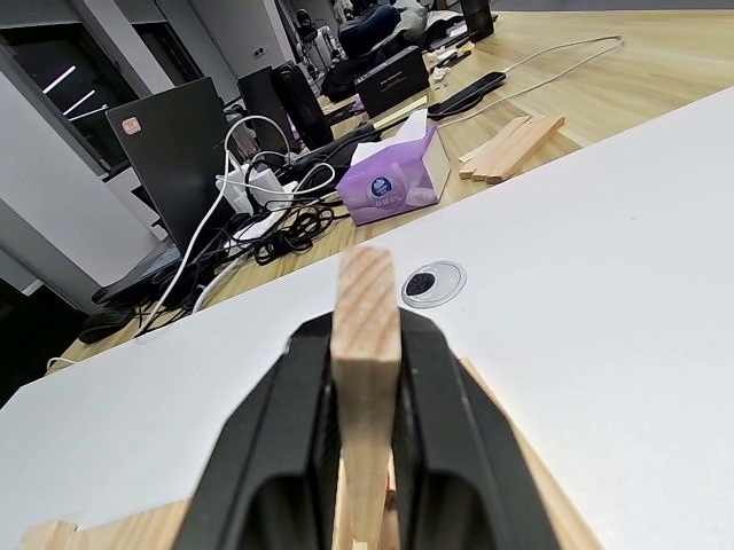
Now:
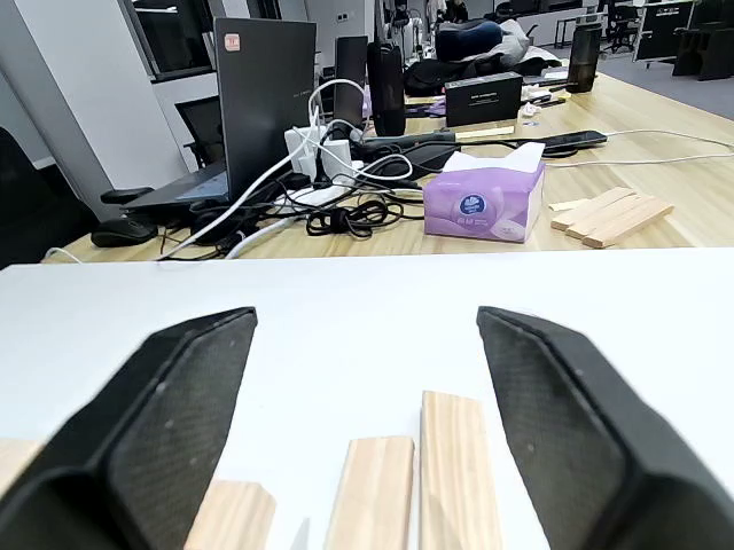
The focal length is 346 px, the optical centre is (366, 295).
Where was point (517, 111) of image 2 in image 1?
[428, 79]
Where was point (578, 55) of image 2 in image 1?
[470, 4]
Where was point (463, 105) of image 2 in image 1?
[377, 94]
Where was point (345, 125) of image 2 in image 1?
[270, 155]
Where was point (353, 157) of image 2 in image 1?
[287, 180]
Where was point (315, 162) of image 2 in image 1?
[248, 198]
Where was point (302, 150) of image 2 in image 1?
[233, 193]
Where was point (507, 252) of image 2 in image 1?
[424, 216]
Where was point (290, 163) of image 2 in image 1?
[230, 207]
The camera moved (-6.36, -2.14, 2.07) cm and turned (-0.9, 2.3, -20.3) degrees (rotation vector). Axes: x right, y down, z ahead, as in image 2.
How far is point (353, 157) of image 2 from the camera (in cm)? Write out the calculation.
In image 1: (287, 180)
Lens distortion: small
Corrected for the turn = (287, 180) rotated by (0.9, -2.3, 20.3) degrees = (319, 150)
Parallax in x = 319 - 353 = -34 px
Pixels from centre = 319 - 366 = -47 px
Depth = (focal length · move right - pixels from centre · move ahead) / parallax = (346 · (-6.36) - (-47) · 2.07) / (-34) = (-2200.56 - (-97.29)) / (-34) = -2103.27 / (-34) = 61.9 cm
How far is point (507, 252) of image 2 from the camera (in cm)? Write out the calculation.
In image 1: (424, 216)
Lens distortion: small
Corrected for the turn = (424, 216) rotated by (0.9, -2.3, 20.3) degrees = (435, 234)
Parallax in x = 435 - 507 = -72 px
Pixels from centre = 435 - 366 = 69 px
Depth = (focal length · move right - pixels from centre · move ahead) / parallax = (346 · (-6.36) - 69 · 2.07) / (-72) = (-2200.56 - 142.83) / (-72) = -2343.39 / (-72) = 32.5 cm
